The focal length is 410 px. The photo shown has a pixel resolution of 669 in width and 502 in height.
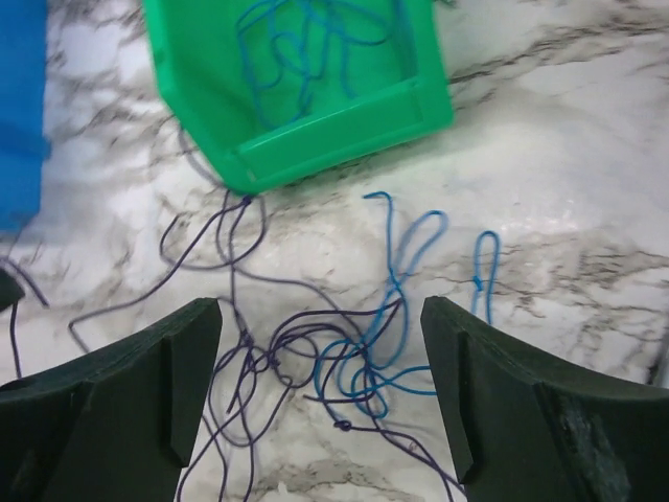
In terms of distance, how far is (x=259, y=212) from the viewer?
0.25 metres

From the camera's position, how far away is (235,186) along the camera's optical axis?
8.49 inches

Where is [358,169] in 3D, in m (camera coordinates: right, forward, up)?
(0.012, 0.235, 0.048)

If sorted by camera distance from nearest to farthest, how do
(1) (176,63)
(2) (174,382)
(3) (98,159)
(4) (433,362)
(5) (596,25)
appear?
(2) (174,382)
(4) (433,362)
(1) (176,63)
(5) (596,25)
(3) (98,159)

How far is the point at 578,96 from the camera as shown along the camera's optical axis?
20.5 cm

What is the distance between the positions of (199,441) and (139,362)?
0.20 metres

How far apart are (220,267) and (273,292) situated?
0.04 meters

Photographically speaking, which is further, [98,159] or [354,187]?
[98,159]

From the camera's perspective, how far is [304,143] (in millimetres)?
202

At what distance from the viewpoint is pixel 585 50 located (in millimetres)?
206

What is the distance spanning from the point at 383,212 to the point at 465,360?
0.446 ft

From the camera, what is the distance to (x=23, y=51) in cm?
28.9

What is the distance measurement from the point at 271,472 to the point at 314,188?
16.9 cm

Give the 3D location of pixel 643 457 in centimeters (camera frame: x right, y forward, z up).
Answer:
(3.6, 4.8, -2.4)

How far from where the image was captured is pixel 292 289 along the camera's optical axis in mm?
242

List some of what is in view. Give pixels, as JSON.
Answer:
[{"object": "blue strand", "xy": [396, 272]}]

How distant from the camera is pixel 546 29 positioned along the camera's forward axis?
211mm

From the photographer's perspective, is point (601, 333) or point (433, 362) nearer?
point (433, 362)
